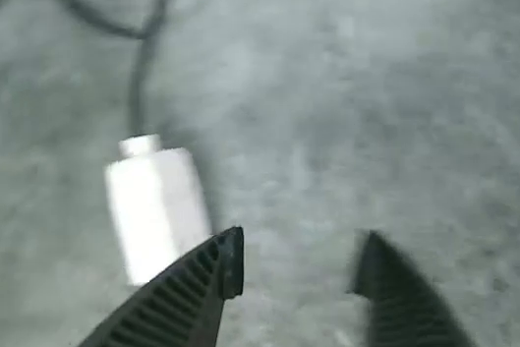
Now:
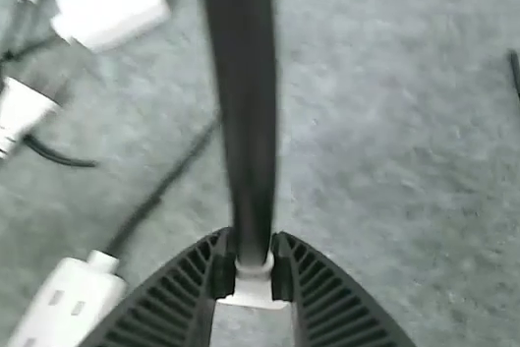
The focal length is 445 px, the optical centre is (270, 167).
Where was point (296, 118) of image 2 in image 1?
[381, 39]
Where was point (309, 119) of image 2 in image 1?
[396, 44]
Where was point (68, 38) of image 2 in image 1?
out of view
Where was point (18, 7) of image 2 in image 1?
out of view
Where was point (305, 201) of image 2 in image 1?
[369, 142]
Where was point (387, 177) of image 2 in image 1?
[469, 133]
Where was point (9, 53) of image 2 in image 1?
out of view
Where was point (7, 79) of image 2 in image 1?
out of view
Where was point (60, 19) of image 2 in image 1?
out of view
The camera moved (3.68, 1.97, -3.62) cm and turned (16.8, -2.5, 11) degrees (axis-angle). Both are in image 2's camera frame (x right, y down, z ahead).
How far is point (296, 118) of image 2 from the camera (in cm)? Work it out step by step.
Same point in image 1: (381, 39)
Lens distortion: small
Without the rotation = (381, 39) rotated by (-16.8, 2.5, -11) degrees = (383, 152)
Parallax in x = 383 - 296 = 87 px
Pixels from centre = 383 - 270 = 113 px
Depth = (focal length * move right - pixels from centre * move ahead) / parallax = (445 * 3.68 - 113 * (-3.62)) / 87 = (1637.6 - (-409.06)) / 87 = 2046.66 / 87 = 23.5 cm
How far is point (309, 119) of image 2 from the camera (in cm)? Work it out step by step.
Same point in image 1: (396, 44)
Lens distortion: small
Without the rotation = (396, 44) rotated by (-16.8, 2.5, -11) degrees = (398, 153)
Parallax in x = 398 - 309 = 89 px
Pixels from centre = 398 - 270 = 128 px
Depth = (focal length * move right - pixels from centre * move ahead) / parallax = (445 * 3.68 - 128 * (-3.62)) / 89 = (1637.6 - (-463.36)) / 89 = 2100.96 / 89 = 23.6 cm
